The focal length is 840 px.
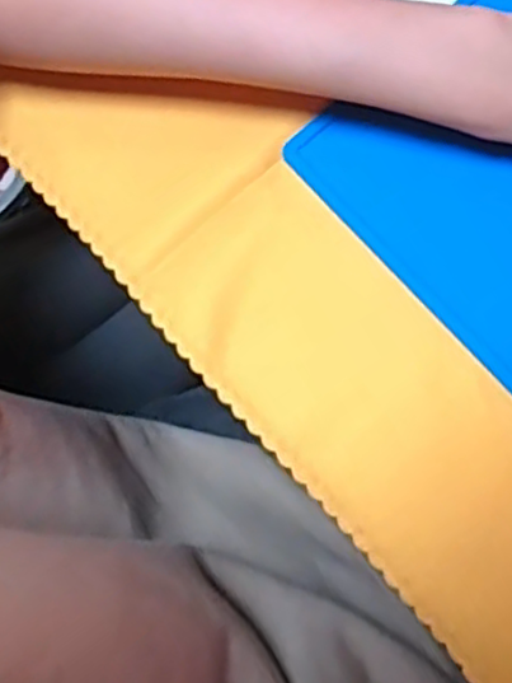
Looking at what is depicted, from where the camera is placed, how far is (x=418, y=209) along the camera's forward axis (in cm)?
33.7

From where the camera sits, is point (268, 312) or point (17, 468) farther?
point (17, 468)

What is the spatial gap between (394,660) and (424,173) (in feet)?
0.814

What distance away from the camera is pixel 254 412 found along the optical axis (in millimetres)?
329

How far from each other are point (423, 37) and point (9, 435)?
0.732ft

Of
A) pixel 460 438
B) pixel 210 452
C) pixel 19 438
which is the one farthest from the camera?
pixel 210 452

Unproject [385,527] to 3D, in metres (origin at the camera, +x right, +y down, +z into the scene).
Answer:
(0.048, 0.065, 0.318)

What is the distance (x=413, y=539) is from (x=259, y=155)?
0.161 meters

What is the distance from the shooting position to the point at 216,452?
1.662ft

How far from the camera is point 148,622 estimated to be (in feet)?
1.094

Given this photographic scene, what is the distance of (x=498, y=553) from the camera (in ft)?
1.019

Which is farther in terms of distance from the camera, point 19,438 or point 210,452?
point 210,452

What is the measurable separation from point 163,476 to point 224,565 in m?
0.068

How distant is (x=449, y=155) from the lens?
33.3cm

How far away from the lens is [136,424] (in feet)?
1.594

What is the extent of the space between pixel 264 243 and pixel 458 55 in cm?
10.6

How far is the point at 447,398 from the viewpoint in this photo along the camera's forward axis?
319mm

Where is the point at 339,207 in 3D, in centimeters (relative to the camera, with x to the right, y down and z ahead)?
(3.5, -5.5, 34.4)

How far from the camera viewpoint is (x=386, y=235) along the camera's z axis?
341 mm

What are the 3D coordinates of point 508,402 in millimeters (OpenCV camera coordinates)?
(95, 22, 316)

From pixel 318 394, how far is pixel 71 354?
0.916 feet

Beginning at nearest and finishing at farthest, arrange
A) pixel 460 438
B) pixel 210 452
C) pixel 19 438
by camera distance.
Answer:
1. pixel 460 438
2. pixel 19 438
3. pixel 210 452

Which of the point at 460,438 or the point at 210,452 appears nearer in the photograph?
the point at 460,438
